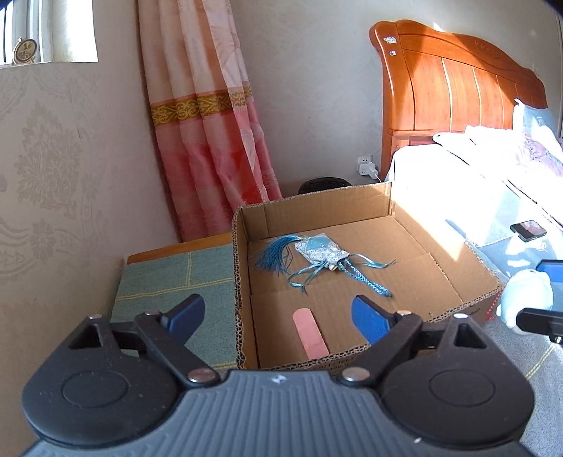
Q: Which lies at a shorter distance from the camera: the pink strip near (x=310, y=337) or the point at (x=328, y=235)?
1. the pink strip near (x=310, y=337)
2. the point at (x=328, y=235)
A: 1
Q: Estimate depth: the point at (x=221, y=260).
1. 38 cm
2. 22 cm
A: 1
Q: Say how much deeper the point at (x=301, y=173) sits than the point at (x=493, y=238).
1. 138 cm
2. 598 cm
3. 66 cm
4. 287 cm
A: 3
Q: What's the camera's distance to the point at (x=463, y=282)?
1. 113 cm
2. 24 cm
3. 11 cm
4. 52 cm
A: 2
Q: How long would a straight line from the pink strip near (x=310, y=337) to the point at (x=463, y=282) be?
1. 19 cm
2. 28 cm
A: 1
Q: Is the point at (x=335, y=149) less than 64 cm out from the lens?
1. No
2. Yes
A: 1
